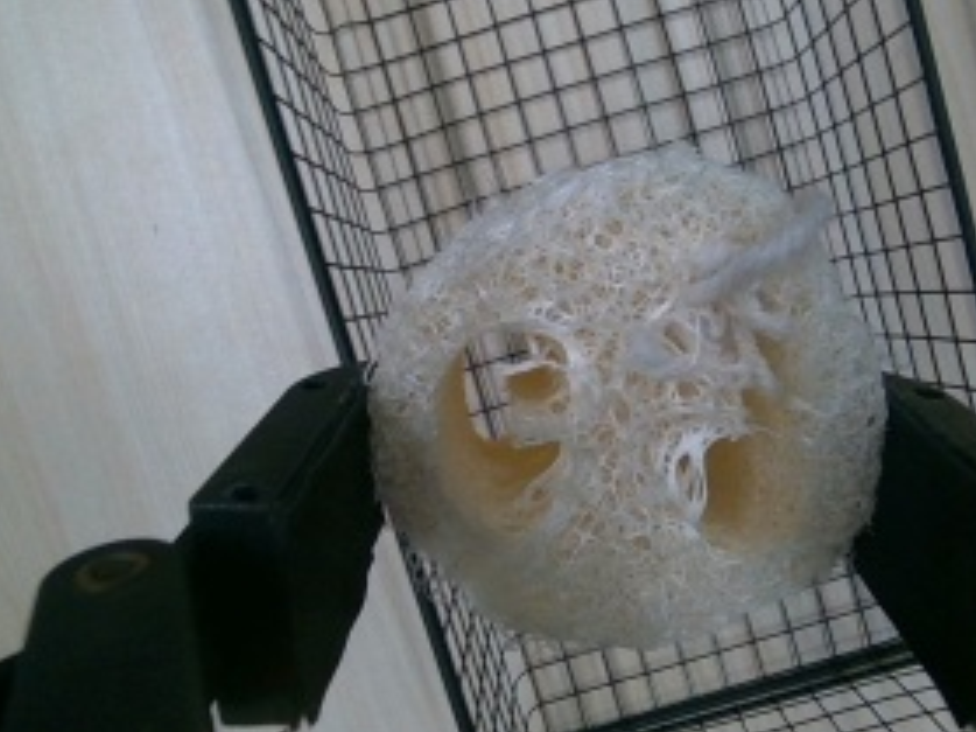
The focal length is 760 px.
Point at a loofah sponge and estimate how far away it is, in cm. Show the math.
Position in the image: (662, 499)
Edges: (374, 467), (869, 343)
Apparent size = √((869 − 374)² + (467 − 343)²) = 510 px
True size ≈ 5.5 cm
Distance from the camera = focal length × true size ÷ apparent size = 760 × 5.5 ÷ 510 = 8.2 cm
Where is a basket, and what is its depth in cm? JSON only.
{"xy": [470, 64], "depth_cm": 24.6}
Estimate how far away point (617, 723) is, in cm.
26.7
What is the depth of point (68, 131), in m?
0.248
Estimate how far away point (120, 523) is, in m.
0.259
